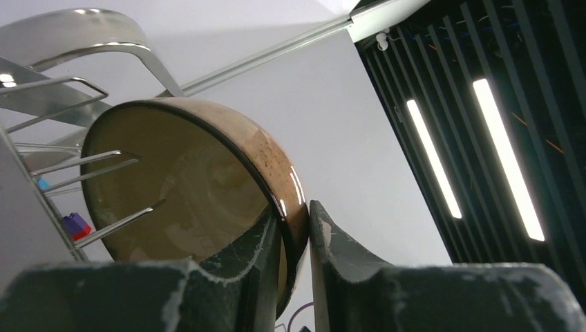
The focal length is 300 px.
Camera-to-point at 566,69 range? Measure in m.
1.50 meters
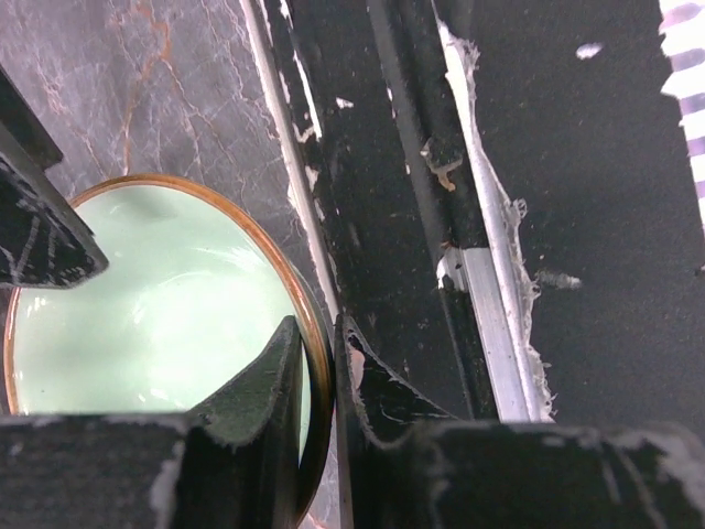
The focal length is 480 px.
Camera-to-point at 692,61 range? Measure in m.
0.12 meters
